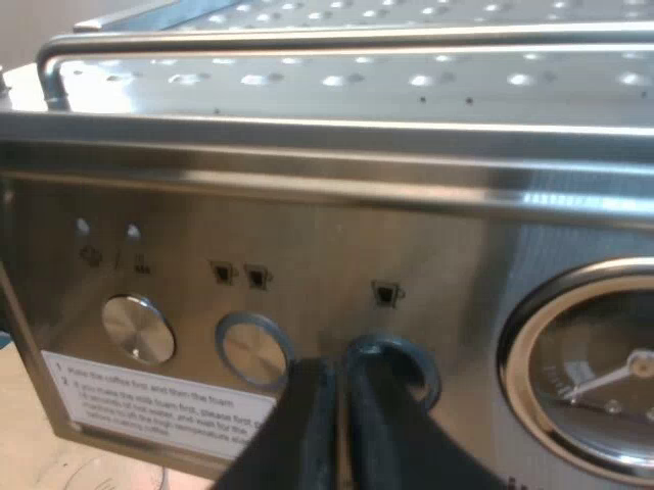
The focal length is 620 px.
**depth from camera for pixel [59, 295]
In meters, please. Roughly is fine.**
0.15 meters.

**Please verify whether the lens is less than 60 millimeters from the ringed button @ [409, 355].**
Nope.

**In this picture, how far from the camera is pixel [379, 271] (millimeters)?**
116 millimeters.

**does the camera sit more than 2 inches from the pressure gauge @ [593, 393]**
Yep.

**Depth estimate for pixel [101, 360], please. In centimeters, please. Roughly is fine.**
16 centimeters.

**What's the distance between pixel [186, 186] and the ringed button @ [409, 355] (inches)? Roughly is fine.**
2 inches.

